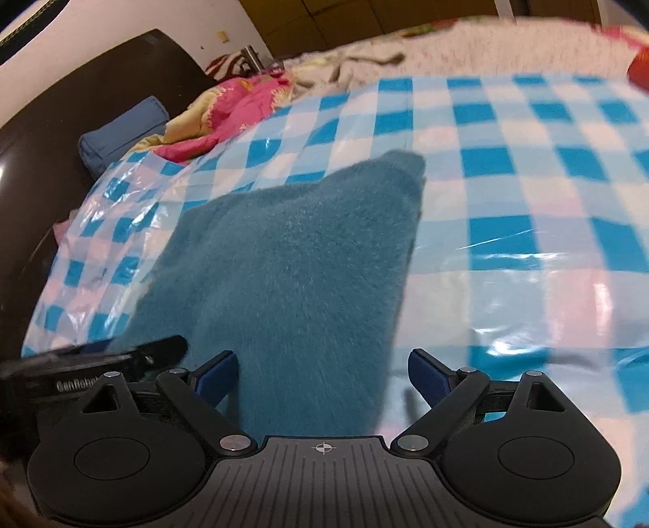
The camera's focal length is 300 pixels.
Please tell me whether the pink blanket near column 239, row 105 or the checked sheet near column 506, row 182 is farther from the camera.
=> The pink blanket.
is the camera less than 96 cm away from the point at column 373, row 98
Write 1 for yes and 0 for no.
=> 1
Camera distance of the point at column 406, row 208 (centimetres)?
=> Roughly 20.2 cm.
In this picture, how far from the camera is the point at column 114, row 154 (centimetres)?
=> Roughly 70.0 cm.
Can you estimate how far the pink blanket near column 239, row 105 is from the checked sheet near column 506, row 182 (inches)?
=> Roughly 27.5 in.
